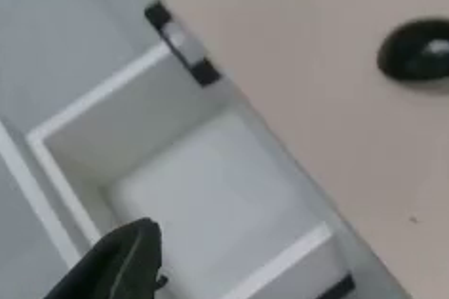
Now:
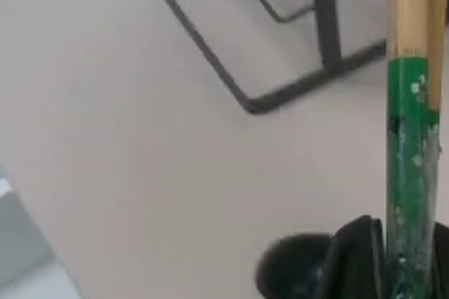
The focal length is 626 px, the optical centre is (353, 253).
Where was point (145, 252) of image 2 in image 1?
[281, 51]
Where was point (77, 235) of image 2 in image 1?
[225, 41]
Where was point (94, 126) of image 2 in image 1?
out of view
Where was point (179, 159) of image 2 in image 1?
out of view
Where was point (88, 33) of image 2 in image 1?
out of view
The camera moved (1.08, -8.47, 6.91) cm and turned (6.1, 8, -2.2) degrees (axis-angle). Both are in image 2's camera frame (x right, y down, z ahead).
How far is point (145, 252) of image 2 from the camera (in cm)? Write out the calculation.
In image 1: (281, 51)
Lens distortion: small
Without the rotation = (281, 51) rotated by (-6.1, -8, 2.2) degrees = (200, 114)
Parallax in y = 114 − 252 = -138 px
Pixels from centre = 114 − 253 = -139 px
Depth = (focal length × move down − pixels from centre × move ahead) / parallax = (626 × (-8.47) − (-139) × 6.91) / (-138) = (-5302.22 − (-960.49)) / (-138) = -4341.73 / (-138) = 31.5 cm
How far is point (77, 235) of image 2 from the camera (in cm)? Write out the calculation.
In image 1: (225, 41)
Lens distortion: small
Without the rotation = (225, 41) rotated by (-6.1, -8, 2.2) degrees = (143, 100)
Parallax in y = 100 − 235 = -135 px
Pixels from centre = 100 − 253 = -153 px
Depth = (focal length × move down − pixels from centre × move ahead) / parallax = (626 × (-8.47) − (-153) × 6.91) / (-135) = (-5302.22 − (-1057.23)) / (-135) = -4244.99 / (-135) = 31.4 cm
